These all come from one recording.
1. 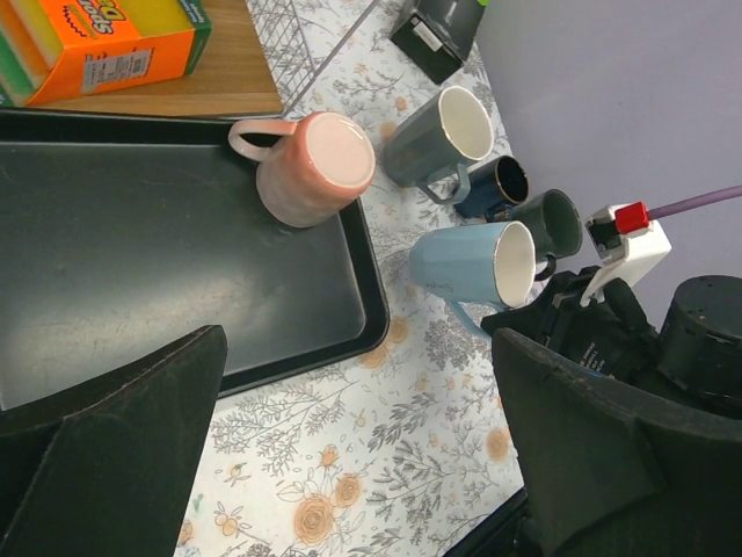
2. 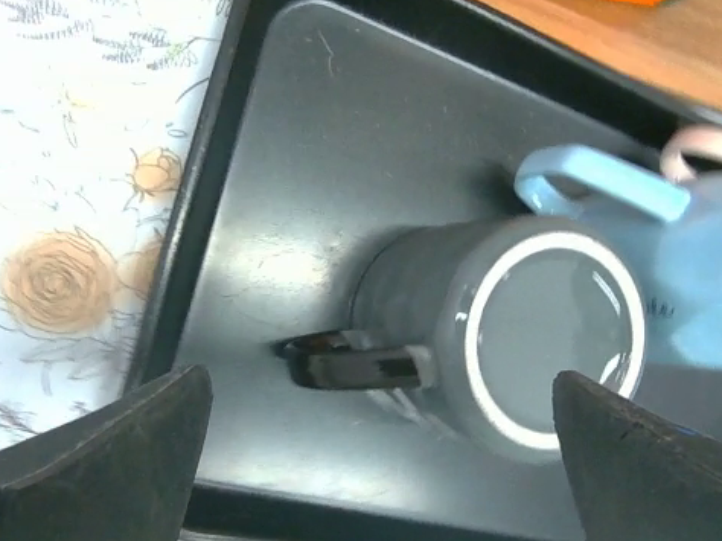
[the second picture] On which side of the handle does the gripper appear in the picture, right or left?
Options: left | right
left
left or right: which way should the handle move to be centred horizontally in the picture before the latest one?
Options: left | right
right
